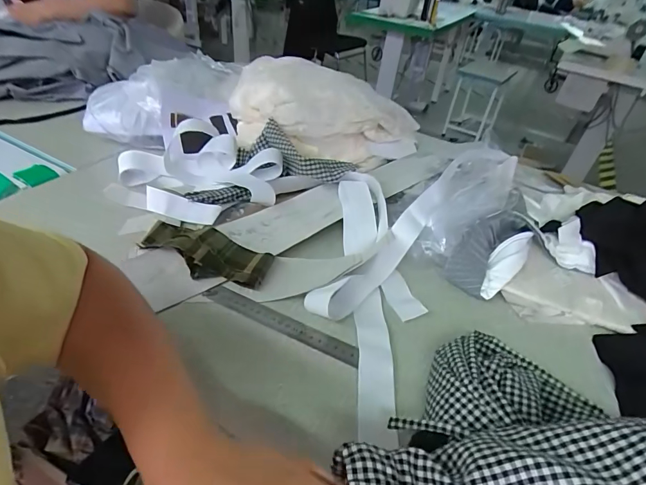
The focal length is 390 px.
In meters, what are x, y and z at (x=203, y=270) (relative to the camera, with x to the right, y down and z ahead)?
(-0.150, 0.035, 0.486)

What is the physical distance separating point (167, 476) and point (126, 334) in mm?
110

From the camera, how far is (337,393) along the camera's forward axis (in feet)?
1.27

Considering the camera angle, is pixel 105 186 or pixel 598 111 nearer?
pixel 105 186

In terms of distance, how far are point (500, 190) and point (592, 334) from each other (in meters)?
0.24

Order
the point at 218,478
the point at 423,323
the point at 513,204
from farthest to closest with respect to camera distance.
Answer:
the point at 513,204, the point at 423,323, the point at 218,478

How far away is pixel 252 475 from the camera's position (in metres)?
0.23

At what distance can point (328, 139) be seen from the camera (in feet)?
2.21

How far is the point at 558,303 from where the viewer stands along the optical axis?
0.51 m

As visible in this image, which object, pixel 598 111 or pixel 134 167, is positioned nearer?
pixel 134 167

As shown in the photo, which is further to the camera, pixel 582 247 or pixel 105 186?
pixel 105 186

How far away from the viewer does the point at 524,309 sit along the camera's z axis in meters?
0.51

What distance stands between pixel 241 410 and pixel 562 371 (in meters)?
0.37

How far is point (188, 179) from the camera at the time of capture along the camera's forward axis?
0.65 metres

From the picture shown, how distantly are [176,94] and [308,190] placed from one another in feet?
1.19

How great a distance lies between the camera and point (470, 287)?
51.1 cm

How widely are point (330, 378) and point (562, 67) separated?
7.940 ft

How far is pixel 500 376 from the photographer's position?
375mm

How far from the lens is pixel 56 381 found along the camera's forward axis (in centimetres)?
75.9

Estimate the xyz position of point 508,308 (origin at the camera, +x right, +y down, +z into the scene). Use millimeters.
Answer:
(242, 86, 506)

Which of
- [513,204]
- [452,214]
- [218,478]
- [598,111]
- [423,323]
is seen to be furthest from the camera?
[598,111]

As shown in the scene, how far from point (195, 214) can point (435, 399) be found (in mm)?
416

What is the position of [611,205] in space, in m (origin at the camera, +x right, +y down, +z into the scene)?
(0.422, -0.054, 0.569)
